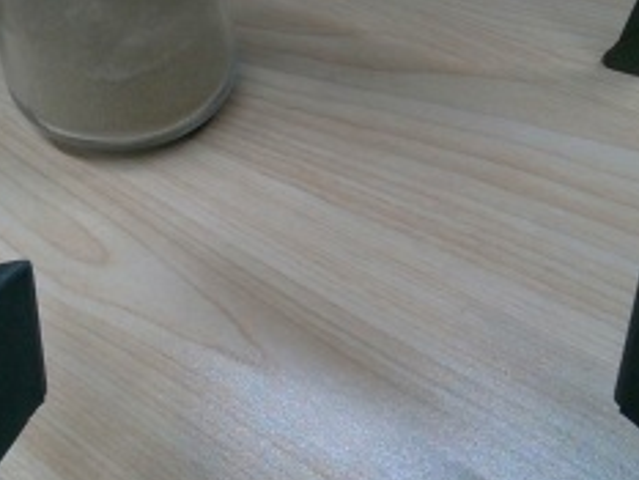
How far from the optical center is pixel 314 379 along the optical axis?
0.428 ft

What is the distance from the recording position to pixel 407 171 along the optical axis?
17.4 cm

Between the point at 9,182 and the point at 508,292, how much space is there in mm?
138

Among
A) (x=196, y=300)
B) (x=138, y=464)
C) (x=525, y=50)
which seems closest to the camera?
(x=138, y=464)

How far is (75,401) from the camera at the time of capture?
0.123 meters

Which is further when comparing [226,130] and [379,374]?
[226,130]

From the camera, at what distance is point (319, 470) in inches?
4.63

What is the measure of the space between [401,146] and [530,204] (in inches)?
1.58

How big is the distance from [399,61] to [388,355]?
117 mm

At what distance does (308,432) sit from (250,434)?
12 millimetres

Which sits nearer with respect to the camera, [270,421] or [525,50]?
[270,421]

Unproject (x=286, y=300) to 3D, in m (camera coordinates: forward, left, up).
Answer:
(0.143, 0.008, -0.014)

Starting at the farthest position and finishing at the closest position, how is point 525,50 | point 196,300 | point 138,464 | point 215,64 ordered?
point 525,50 → point 215,64 → point 196,300 → point 138,464

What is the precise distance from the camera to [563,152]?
0.184 meters

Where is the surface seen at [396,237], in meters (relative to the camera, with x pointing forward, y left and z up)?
(0.158, -0.020, 0.001)

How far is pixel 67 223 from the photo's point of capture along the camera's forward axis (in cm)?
15.5

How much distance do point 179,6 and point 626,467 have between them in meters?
0.149

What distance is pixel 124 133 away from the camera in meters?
0.166

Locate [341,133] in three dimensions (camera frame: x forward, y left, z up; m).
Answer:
(0.185, -0.006, 0.033)

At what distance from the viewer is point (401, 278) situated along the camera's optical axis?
0.149m

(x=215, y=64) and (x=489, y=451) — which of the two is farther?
(x=215, y=64)

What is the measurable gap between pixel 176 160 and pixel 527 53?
0.430ft

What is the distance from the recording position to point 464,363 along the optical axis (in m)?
0.135
